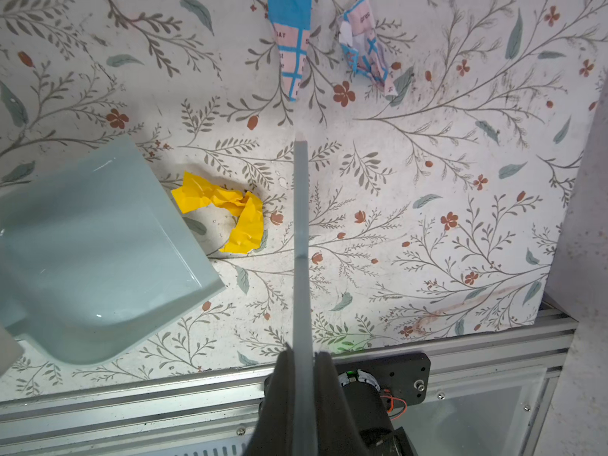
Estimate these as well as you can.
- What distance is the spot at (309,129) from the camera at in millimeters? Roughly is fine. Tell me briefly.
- I'd say 218 mm.
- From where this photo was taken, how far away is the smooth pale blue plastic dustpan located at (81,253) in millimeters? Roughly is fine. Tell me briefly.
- Close to 205 mm.
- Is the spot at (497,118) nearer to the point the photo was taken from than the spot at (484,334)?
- yes
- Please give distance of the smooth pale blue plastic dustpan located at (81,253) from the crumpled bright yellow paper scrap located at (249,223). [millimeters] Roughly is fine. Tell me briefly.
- approx 133 mm
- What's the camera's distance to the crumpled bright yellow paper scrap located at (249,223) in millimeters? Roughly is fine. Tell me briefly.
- I'd estimate 227 mm.
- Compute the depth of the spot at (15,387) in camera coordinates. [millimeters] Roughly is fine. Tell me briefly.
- Estimated at 253 mm.
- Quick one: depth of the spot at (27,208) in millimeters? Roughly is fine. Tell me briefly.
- The camera is 182 mm from the spot at (27,208).
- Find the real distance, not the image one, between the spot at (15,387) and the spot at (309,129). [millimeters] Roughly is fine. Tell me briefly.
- That's roughly 365 mm.
